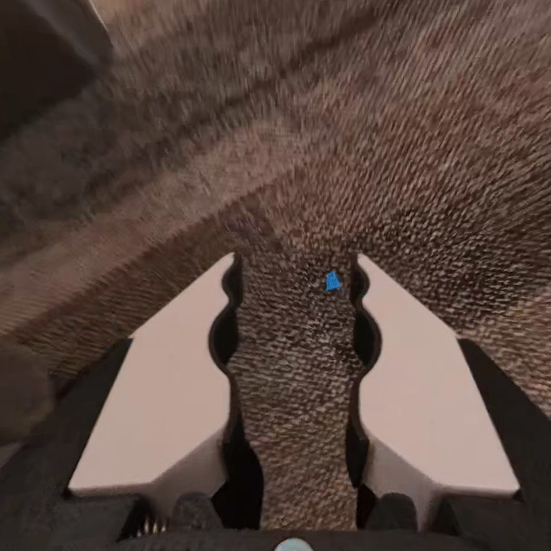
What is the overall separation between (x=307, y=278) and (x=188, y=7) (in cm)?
38.7

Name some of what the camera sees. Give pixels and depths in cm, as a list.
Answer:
- tiny blue scrap [331,282]: 42.5 cm

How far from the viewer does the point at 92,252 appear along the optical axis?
0.50 meters

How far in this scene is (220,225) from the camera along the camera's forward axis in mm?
468

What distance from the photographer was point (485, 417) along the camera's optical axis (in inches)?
2.78

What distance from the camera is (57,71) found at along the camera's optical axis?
1.666 ft

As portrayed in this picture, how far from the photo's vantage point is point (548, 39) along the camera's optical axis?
0.41m

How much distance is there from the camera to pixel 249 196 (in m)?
0.47

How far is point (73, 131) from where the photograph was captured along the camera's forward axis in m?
0.54

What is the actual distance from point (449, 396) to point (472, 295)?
36.0 cm

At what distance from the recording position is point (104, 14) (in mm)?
554

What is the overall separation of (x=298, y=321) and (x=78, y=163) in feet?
1.16

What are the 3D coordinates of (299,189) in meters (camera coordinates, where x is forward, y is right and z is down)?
(0.453, 0.030, -0.097)

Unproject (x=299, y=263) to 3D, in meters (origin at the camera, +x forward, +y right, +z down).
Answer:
(0.439, 0.029, -0.012)
